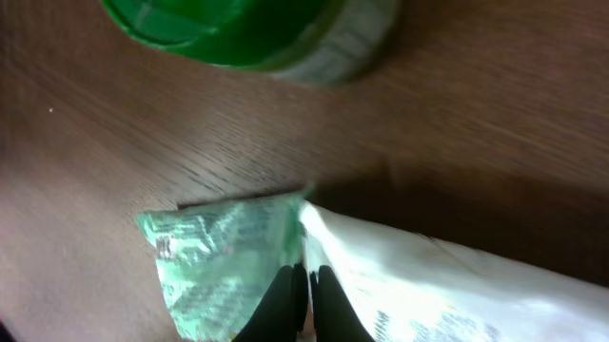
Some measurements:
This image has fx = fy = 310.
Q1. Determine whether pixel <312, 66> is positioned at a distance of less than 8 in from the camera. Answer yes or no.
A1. Yes

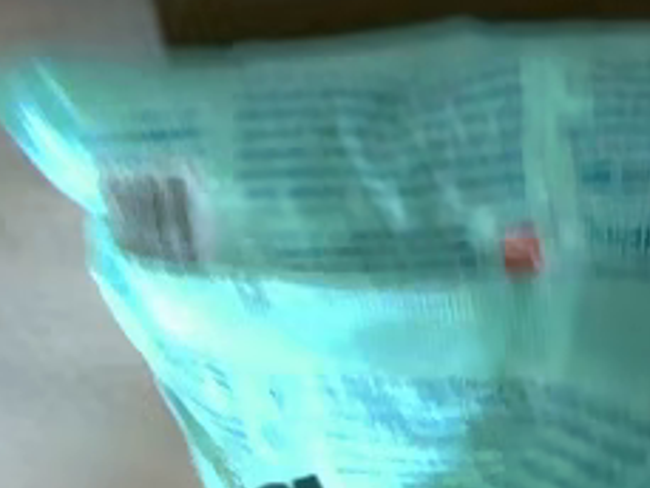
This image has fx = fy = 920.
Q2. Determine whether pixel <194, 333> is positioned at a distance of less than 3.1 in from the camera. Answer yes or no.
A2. No

